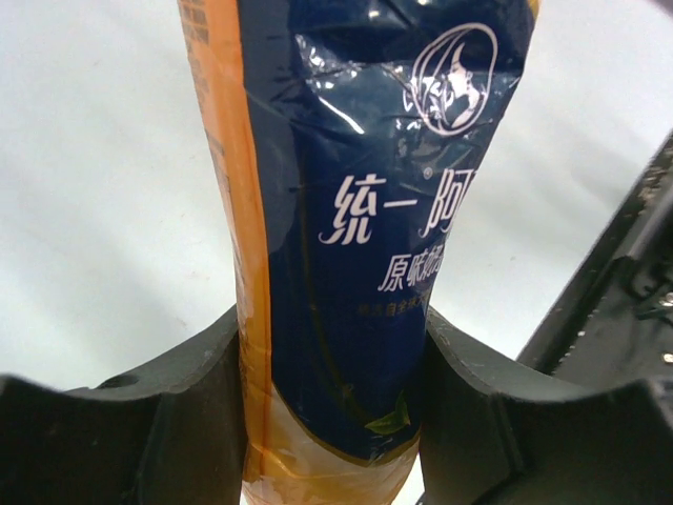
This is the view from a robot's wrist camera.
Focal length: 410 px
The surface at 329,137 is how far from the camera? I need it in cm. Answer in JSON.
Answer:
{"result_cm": 6.3}
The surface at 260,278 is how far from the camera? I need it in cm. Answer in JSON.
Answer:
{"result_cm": 8.1}
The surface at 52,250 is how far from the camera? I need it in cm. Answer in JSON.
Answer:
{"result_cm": 33.1}
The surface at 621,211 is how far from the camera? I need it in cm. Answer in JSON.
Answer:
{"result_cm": 41.6}
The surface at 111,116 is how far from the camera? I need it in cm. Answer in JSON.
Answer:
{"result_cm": 36.4}
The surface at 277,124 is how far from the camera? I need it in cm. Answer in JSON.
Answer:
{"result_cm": 6.3}
